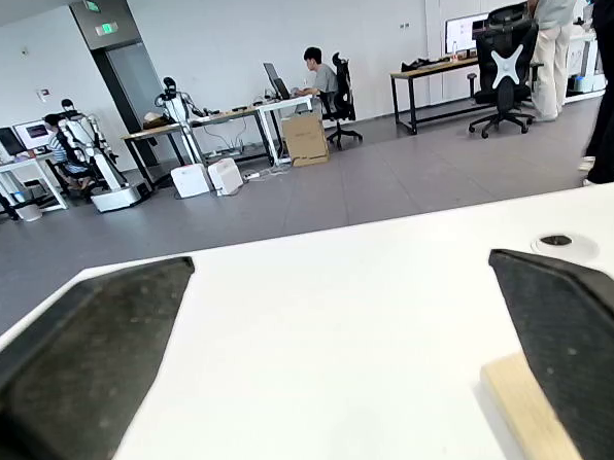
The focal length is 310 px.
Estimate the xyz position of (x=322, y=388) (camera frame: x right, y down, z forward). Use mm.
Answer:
(13, 131, 250)

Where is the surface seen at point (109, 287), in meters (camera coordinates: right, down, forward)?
(-0.041, 0.012, 0.066)

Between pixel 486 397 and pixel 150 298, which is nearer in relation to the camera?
pixel 150 298

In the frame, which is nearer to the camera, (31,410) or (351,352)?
(31,410)

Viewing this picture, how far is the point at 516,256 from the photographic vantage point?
8.0 cm

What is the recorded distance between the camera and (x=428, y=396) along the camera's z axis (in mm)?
222

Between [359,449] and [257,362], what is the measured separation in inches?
4.92

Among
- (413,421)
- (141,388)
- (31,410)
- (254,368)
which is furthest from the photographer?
(254,368)

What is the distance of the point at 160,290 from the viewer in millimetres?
80

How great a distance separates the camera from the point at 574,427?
0.060 metres

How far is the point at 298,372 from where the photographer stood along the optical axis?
0.272 m

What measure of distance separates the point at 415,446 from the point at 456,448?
0.025 meters

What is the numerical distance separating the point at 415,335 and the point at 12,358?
28.4cm

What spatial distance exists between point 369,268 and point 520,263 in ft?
1.028

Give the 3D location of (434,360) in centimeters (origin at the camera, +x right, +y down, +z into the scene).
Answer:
(10.6, 10.9, 24.9)

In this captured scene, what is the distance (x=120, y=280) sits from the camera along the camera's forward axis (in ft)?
0.227

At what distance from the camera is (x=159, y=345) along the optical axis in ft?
0.248

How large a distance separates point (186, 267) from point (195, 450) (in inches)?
8.51

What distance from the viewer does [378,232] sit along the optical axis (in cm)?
45.7

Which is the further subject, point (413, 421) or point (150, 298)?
point (413, 421)

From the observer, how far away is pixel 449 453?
0.604 feet

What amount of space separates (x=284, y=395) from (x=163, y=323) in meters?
0.210

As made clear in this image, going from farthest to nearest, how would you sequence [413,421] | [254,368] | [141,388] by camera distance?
[254,368] → [413,421] → [141,388]
